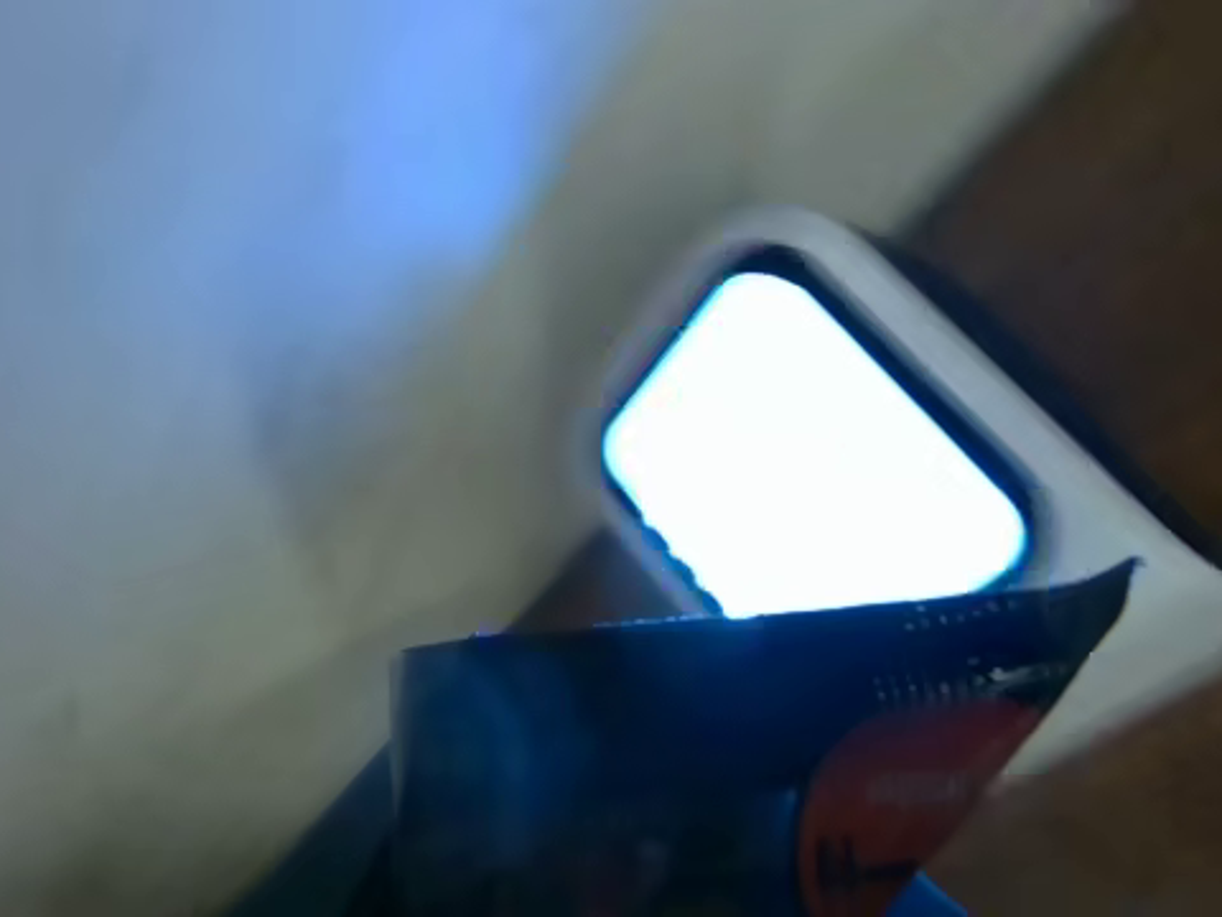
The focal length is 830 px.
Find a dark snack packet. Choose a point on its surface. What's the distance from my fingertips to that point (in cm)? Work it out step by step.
Where the fingertips would meet: pixel (591, 760), depth: about 9.5 cm
Dark snack packet: pixel (711, 765), depth: about 5.9 cm
Ahead = object depth - fingertip depth = 5.9 - 9.5 = -3.6 cm
Right of the fingertips: about 0.9 cm
Down from the fingertips: about -1.3 cm
Distance = sqrt(ahead^2 + right^2 + down^2) = sqrt((-3.6)^2 + 0.9^2 + (-1.3)^2) = 3.9 cm
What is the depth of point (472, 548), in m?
0.318
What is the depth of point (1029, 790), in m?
0.203
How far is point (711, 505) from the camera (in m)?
0.187
